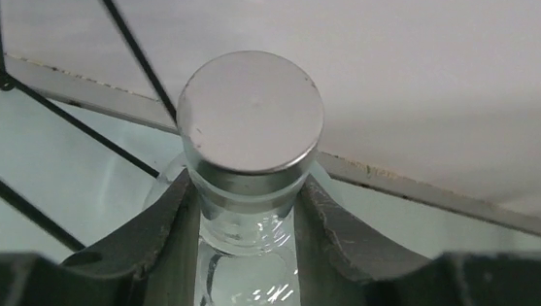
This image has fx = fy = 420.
depth reading for the spot at pixel 229,17: 24.9cm
d_depth(the spot at pixel 430,107, the spot at pixel 29,119): 4.6cm
the spot at pixel 412,233 vs the spot at pixel 402,87 nearer: The spot at pixel 402,87
more remote of the spot at pixel 243,203 and the spot at pixel 95,185: The spot at pixel 95,185
